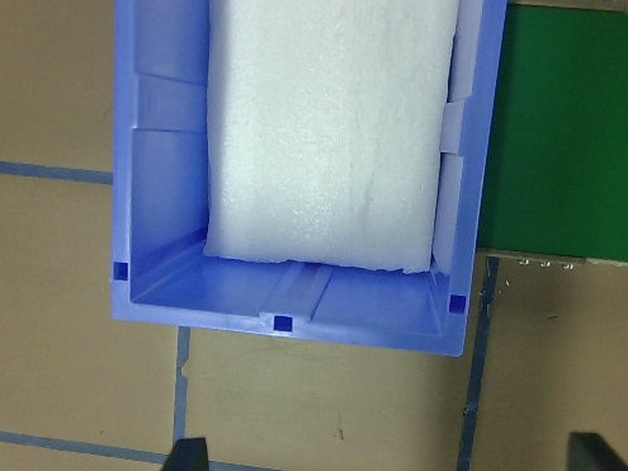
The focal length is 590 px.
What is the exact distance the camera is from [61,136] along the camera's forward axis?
0.470m

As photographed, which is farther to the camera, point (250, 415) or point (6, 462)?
point (6, 462)

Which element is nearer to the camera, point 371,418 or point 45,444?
point 371,418

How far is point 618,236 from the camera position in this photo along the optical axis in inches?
14.21

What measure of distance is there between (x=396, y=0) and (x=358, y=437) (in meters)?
0.336

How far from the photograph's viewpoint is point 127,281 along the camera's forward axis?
33.6 cm

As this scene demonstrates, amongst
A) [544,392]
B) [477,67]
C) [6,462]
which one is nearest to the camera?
[477,67]

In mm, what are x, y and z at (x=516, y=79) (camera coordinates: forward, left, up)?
(355, -124, 95)

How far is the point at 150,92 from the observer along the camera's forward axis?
337 mm

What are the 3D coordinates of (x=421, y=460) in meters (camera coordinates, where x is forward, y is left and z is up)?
(0.479, -0.089, -0.184)

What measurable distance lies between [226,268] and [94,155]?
0.488ft

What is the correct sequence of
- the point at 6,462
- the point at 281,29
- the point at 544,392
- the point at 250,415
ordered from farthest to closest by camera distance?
the point at 6,462
the point at 250,415
the point at 544,392
the point at 281,29

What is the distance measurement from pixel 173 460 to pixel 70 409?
428 millimetres

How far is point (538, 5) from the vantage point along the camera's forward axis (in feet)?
1.136

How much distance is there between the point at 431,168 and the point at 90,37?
276mm

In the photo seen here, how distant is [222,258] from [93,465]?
0.234m

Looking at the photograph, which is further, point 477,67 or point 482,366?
point 482,366

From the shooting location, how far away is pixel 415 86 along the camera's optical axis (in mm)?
400

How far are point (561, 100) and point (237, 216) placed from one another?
0.230 meters

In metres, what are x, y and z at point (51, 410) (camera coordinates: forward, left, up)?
(0.513, 0.225, -0.150)

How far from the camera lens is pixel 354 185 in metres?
0.417

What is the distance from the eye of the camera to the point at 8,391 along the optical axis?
515 millimetres

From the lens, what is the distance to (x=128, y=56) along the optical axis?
0.317 m
